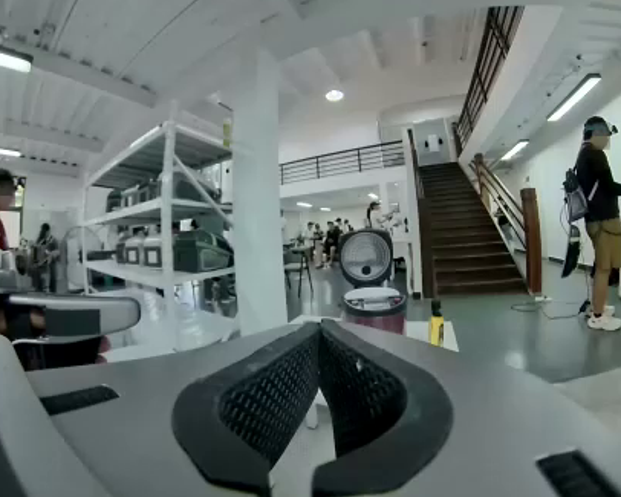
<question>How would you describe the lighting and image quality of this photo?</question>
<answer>The room is brightly lit by ceiling lights and looks a bit washed out, with wide-angle distortion and soft detail in the background.</answer>
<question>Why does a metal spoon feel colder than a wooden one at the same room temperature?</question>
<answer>Metal conducts heat away from your hand faster than wood does.</answer>
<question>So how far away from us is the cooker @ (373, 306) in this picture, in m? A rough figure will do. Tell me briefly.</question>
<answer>The distance from the camera to the cooker @ (373, 306) is 0.8 m.</answer>
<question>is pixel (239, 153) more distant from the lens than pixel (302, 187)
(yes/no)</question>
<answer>no</answer>
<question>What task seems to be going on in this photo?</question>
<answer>A gripper with closed black fingers seems to be working near a round appliance with its lid open, though the exact task isn't clear.</answer>
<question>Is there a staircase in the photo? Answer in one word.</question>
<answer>Yes</answer>
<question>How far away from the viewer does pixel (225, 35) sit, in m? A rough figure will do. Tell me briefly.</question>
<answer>The camera is separated from pixel (225, 35) by 1.4 m.</answer>
